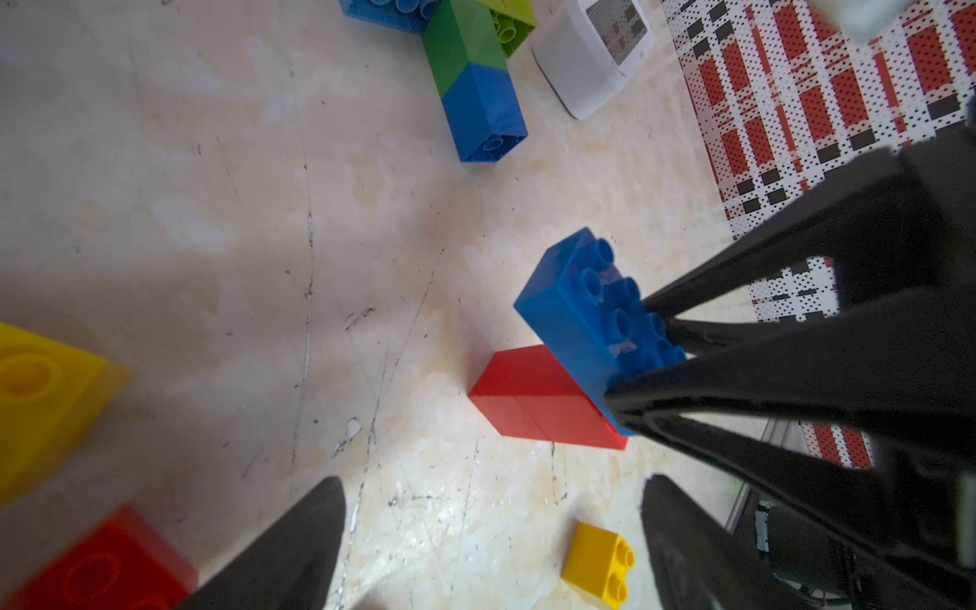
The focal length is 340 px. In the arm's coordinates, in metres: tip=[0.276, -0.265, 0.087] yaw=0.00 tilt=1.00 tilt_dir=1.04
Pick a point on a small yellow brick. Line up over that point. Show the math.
Small yellow brick: at (601, 553)
Where the gripper would land: (388, 472)
Error right in the image ≈ 0.122 m
Error up in the image ≈ -0.046 m
Image right, in the arm's axes = (cos(yaw), sin(yaw)) = (cos(0.00), sin(0.00)) = (1.000, 0.000)
Image up, in the arm's axes = (-sin(yaw), cos(yaw)) = (0.000, 1.000)
Move = error right × image right + error up × image up = 0.122 × (1.000, 0.000) + (-0.046) × (0.000, 1.000) = (0.122, -0.046) m
New position = tip + move = (0.276, -0.265) + (0.122, -0.046) = (0.398, -0.311) m
Length of the move = √(0.122² + (-0.046)²) = 0.130 m
Lined up already (within 0.02 m)? 0.130 ≥ 0.02, so no
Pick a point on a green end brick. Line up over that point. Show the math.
Green end brick: at (459, 34)
Where the gripper would land: (388, 472)
Error right in the image ≈ 0.001 m
Error up in the image ≈ 0.208 m
Image right, in the arm's axes = (cos(yaw), sin(yaw)) = (cos(0.00), sin(0.00)) = (1.000, 0.000)
Image up, in the arm's axes = (-sin(yaw), cos(yaw)) = (0.000, 1.000)
Move = error right × image right + error up × image up = 0.001 × (1.000, 0.000) + 0.208 × (0.000, 1.000) = (0.001, 0.208) m
New position = tip + move = (0.276, -0.265) + (0.001, 0.208) = (0.277, -0.057) m
Length of the move = √(0.001² + 0.208²) = 0.208 m
Lined up already (within 0.02 m)? 0.208 ≥ 0.02, so no
